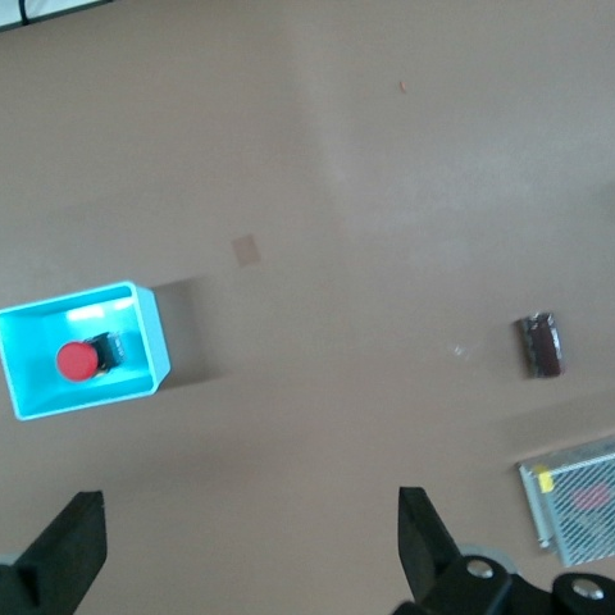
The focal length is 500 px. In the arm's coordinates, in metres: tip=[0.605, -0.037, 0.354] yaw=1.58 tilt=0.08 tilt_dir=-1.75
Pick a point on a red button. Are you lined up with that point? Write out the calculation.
Red button: at (78, 361)
Going straight down, the gripper lands at: (302, 346)
Offset right in the picture ≈ -0.204 m
Offset up in the picture ≈ 0.000 m
Picture right, in the arm's axes = (cos(yaw), sin(yaw)) = (cos(1.58), sin(1.58)) = (-0.009, 1.000)
Picture up, in the arm's axes = (-sin(yaw), cos(yaw)) = (-1.000, -0.009)
Move = offset right · picture right + offset up · picture up = -0.204 · (-0.009, 1.000) + 0.000 · (-1.000, -0.009) = (0.002, -0.204) m
New position = tip + move = (0.605, -0.037) + (0.002, -0.204) = (0.607, -0.241) m
Length of the move = √(0.002² + (-0.204)²) = 0.204 m
Lined up (within 0.02 m)? 0.204 ≥ 0.02, so no
